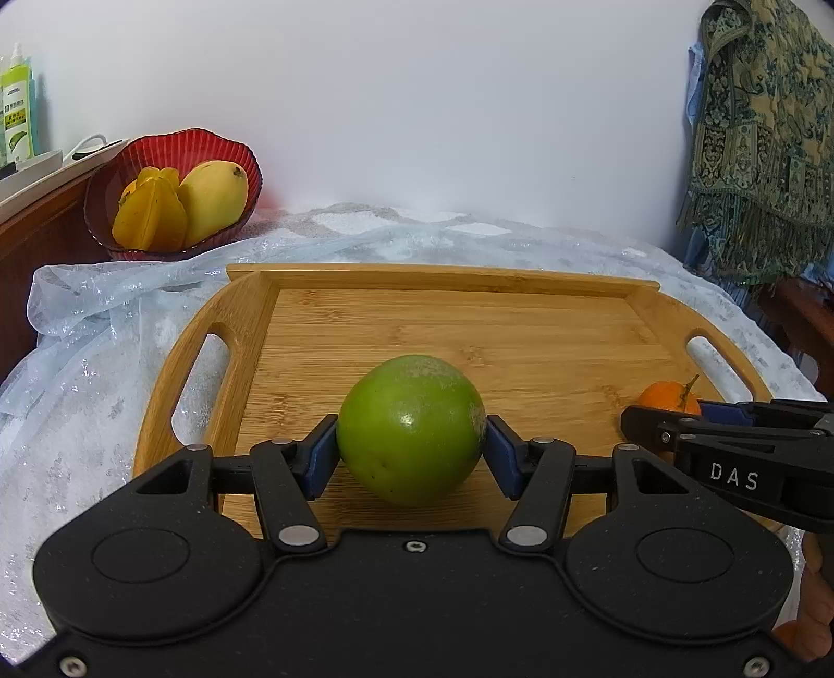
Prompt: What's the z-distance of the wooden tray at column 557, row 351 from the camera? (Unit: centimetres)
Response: It's about 25.2 cm away.

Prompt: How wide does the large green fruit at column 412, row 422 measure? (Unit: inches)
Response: Best guess: 2.0 in.

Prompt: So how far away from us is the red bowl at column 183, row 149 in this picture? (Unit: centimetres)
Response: Approximately 40.1 cm.

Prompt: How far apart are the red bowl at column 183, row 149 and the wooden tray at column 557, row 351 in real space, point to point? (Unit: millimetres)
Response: I get 492 mm.

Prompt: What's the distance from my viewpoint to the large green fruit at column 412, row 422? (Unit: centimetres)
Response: Its depth is about 11.9 cm.

